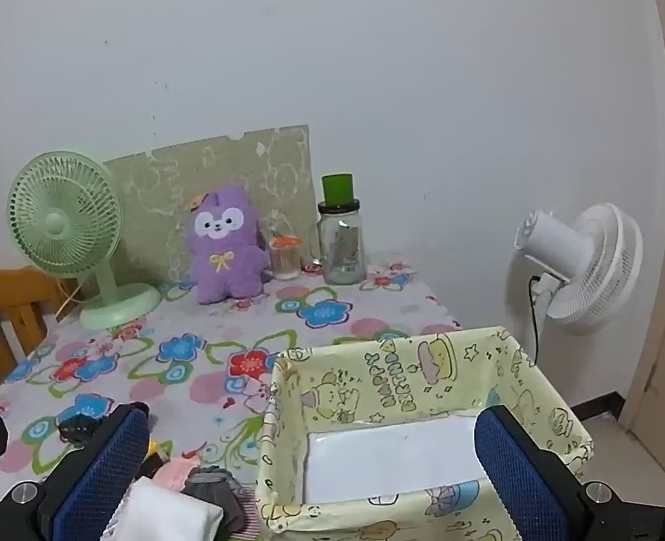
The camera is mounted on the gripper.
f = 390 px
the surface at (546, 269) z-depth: 709 millimetres.
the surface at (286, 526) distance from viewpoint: 158 millimetres.
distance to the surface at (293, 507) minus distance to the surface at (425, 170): -610 millimetres.
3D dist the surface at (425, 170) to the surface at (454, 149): 79 millimetres.
